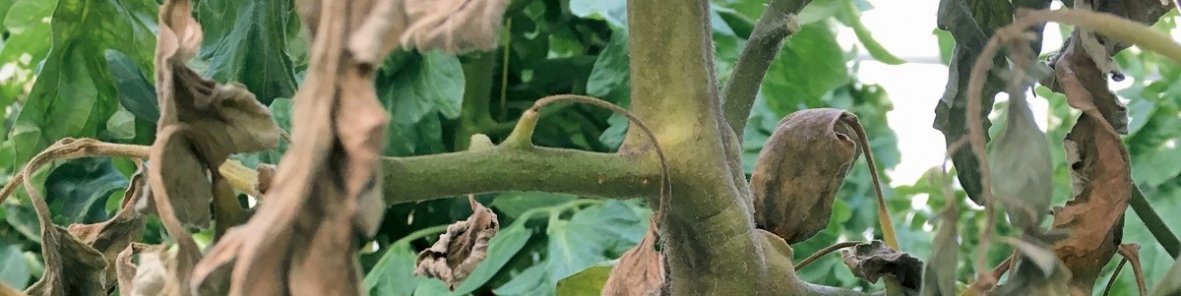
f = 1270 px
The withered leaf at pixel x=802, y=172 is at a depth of 11.6 in.
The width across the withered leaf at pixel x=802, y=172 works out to 0.8 in.
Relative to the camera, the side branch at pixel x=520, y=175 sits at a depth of 8.8 in.
